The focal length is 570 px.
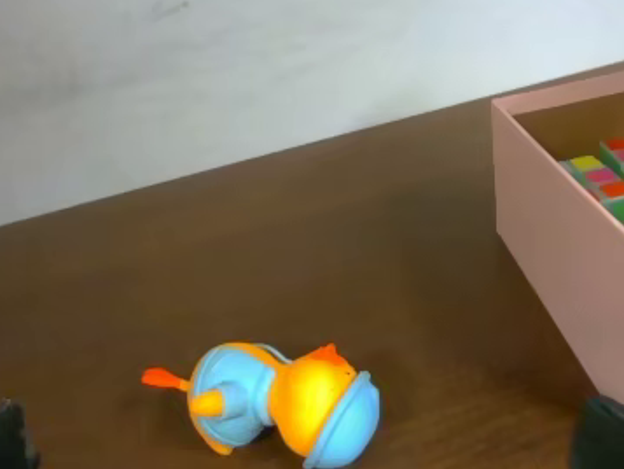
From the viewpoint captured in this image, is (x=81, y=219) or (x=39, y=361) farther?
(x=81, y=219)

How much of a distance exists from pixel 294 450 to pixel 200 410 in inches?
1.97

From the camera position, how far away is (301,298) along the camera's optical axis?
40.3 cm

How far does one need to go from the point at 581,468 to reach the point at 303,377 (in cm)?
18.9

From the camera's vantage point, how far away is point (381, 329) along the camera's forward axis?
14.22 inches

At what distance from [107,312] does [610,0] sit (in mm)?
592

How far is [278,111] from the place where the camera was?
0.606m

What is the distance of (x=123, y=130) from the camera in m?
0.592

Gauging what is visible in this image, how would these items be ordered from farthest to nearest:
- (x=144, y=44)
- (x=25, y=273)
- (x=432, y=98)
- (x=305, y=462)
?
(x=432, y=98), (x=144, y=44), (x=25, y=273), (x=305, y=462)

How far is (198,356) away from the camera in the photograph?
37.6 centimetres

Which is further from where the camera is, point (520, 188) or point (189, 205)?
point (189, 205)

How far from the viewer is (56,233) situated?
22.51 inches

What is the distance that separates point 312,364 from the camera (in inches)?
11.03

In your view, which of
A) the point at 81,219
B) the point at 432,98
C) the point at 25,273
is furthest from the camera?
the point at 432,98

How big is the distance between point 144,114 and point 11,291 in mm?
216

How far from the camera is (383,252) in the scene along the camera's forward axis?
0.430 metres

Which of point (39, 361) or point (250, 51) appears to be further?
point (250, 51)

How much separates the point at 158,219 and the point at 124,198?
0.272 ft

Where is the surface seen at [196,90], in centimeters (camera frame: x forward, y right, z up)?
(58.2, -11.9, 14.9)

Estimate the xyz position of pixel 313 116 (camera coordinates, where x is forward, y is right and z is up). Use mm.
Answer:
(616, 2, 128)

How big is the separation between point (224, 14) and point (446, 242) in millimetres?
314

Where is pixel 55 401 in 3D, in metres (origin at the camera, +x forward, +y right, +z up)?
(0.368, -0.167, -0.109)

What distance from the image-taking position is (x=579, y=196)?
0.886 feet
